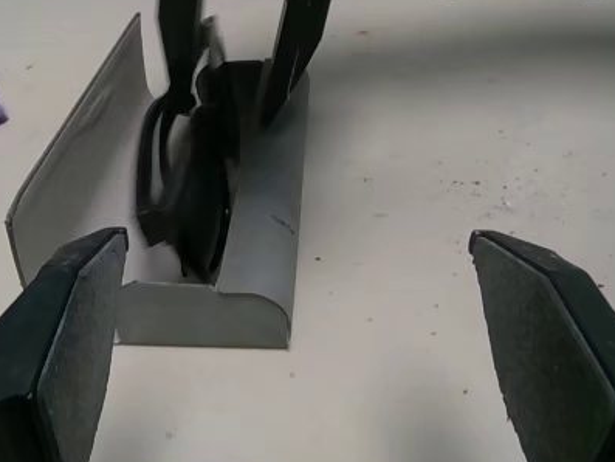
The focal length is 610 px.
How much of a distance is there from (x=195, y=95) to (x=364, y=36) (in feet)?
0.503

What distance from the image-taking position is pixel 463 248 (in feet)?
0.715

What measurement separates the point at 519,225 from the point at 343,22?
201mm

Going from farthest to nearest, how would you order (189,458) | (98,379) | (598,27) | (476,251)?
(598,27)
(189,458)
(476,251)
(98,379)

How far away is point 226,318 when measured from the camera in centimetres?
18.4

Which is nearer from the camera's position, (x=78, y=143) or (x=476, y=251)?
(x=476, y=251)

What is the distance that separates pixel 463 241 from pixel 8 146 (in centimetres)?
22.6

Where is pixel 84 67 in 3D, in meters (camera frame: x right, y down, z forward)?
(-0.138, -0.102, 0.356)

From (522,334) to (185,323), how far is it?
112 millimetres

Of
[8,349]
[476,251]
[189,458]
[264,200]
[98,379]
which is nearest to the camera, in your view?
[8,349]

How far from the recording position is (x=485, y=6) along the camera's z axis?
0.369m

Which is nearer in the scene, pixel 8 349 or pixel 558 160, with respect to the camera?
pixel 8 349

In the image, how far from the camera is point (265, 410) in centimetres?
17.6

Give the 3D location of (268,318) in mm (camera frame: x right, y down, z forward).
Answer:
(-12, 26, 183)

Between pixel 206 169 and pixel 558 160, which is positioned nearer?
pixel 206 169

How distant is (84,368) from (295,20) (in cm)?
15.9

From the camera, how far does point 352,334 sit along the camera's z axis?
19.4cm

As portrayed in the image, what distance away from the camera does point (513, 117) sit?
10.92 inches

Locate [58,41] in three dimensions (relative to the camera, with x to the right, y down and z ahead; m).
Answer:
(-0.171, -0.131, 0.390)

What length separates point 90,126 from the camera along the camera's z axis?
0.737 feet

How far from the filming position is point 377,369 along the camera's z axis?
0.183 m

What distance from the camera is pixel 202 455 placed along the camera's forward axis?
16.6 centimetres

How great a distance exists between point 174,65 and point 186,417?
12.7 cm
